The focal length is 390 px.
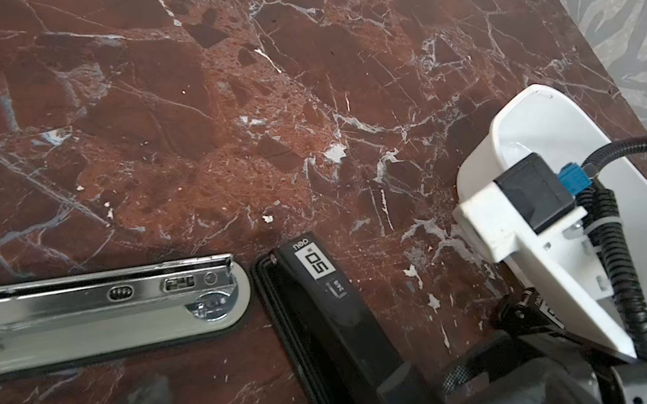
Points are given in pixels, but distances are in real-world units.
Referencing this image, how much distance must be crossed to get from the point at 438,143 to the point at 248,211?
191 millimetres

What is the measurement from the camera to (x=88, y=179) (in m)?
0.227

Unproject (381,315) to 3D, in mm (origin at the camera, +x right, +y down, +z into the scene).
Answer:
(38, 67, 256)

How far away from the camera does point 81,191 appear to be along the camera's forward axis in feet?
0.731

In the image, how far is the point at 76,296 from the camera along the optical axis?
0.180 meters

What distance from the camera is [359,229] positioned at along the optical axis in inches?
10.96

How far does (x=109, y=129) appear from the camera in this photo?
0.243 m

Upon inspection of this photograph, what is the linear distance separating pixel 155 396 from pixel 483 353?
17.1 cm

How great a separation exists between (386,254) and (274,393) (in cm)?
11.0

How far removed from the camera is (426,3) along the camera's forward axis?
46.5 cm

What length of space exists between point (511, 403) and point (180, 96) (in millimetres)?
249

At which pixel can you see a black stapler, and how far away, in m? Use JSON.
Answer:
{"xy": [330, 304], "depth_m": 0.203}

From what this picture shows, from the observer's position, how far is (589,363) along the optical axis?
14.9 centimetres

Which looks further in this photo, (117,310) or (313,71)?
(313,71)

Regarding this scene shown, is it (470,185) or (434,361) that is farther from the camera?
(470,185)

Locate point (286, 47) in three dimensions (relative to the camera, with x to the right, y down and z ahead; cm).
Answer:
(-3.0, -12.4, 33.3)

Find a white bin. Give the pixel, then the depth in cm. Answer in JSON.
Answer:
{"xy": [555, 115], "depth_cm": 35.7}

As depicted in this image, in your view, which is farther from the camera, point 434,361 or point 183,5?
point 183,5

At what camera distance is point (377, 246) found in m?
0.278

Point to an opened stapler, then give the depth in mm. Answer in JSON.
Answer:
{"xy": [7, 322], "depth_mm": 167}
